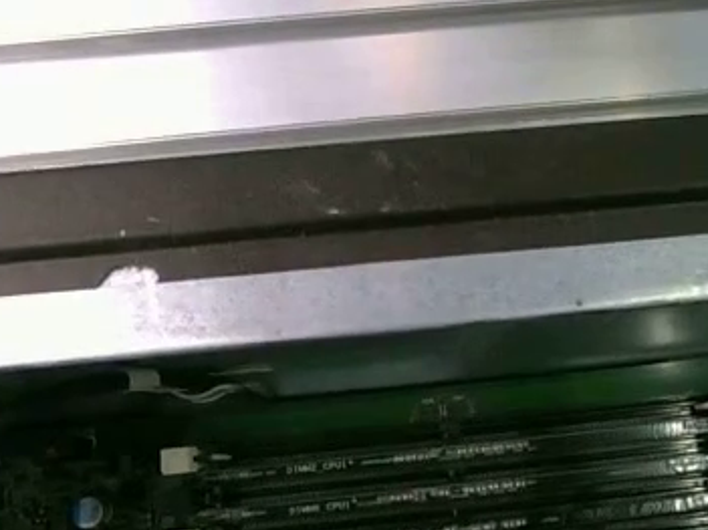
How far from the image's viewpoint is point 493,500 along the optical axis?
0.210 metres

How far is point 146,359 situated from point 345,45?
208 mm

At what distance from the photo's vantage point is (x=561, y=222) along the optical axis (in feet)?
0.249

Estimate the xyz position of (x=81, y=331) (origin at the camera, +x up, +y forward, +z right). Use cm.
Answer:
(-0.6, 7.6, -2.5)

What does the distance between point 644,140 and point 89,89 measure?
22.6 cm

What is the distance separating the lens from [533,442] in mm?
213

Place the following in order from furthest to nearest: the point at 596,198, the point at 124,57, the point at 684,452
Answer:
the point at 124,57 > the point at 684,452 > the point at 596,198

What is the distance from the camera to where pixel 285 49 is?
269mm

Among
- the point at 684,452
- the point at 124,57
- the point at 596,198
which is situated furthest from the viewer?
the point at 124,57

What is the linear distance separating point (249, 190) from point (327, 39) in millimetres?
205

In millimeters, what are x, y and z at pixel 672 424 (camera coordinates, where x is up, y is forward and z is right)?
(-44, 212, 87)

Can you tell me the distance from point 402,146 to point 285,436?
0.154 m

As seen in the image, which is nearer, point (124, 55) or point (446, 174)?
point (446, 174)

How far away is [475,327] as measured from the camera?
3.00 inches

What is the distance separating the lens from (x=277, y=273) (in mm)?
76

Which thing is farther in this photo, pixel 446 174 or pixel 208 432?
pixel 208 432

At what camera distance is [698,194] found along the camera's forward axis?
0.248ft

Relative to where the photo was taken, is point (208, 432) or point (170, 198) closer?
point (170, 198)

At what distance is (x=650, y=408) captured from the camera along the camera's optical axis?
0.213 metres

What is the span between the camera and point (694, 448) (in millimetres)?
209

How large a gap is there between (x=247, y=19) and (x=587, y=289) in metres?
0.222

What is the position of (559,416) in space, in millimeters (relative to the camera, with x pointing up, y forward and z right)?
(-41, 215, 56)

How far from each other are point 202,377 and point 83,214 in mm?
122
